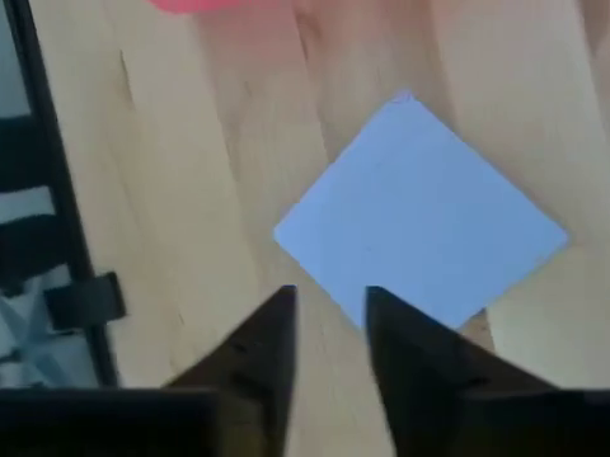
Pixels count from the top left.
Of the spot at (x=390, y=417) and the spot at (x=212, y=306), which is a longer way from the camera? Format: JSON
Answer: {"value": "spot at (x=212, y=306)"}
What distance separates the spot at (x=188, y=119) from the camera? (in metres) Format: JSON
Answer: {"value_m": 0.190}
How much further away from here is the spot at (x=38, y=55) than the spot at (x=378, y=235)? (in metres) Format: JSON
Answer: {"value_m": 0.063}
